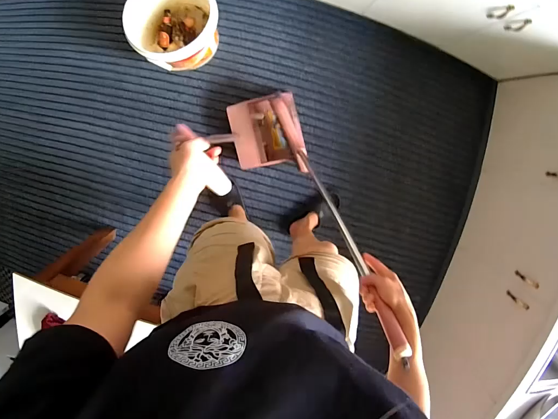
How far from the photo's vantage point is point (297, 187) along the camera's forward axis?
1316 millimetres

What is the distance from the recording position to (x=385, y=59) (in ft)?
4.048

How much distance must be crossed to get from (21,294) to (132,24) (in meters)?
0.892

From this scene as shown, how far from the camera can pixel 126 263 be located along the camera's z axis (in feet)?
1.203

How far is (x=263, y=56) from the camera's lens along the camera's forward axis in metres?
1.221

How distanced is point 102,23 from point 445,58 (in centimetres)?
147.1

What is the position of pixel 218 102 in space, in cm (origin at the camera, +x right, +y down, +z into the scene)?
(-23.3, -42.7, 126.7)

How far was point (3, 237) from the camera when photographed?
1.263 metres

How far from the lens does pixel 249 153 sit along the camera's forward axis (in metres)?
1.197

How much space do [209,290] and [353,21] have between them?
1219mm

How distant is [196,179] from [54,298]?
56.0 centimetres

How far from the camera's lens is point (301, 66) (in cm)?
123.9

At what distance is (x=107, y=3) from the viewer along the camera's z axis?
1095 millimetres

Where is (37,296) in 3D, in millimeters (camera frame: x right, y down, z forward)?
(-628, 237, 693)

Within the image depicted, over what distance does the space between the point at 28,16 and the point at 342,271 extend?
168.4 centimetres

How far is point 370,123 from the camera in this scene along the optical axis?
1.292 metres

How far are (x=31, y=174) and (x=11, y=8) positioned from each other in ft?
2.818

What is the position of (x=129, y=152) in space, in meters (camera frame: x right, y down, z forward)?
(-0.608, -0.236, 1.261)

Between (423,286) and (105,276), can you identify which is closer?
(105,276)
